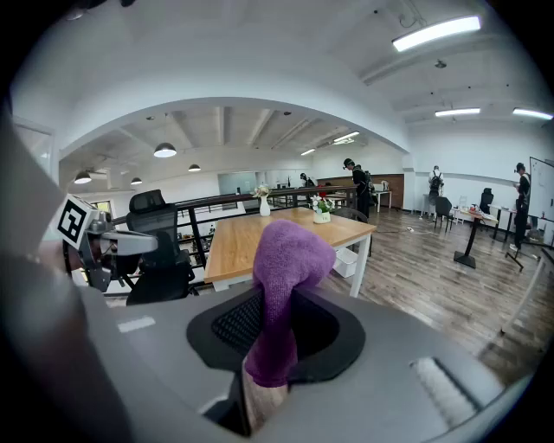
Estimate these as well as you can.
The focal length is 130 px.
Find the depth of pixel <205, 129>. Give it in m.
Around 4.130 m.

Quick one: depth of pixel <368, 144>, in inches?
Around 168.4 in.

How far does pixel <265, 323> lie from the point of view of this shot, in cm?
Around 9.4 cm.

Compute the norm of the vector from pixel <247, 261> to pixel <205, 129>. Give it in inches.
Around 233.2 in.

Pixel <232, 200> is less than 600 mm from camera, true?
No.

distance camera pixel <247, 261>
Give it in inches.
Around 20.4 in.

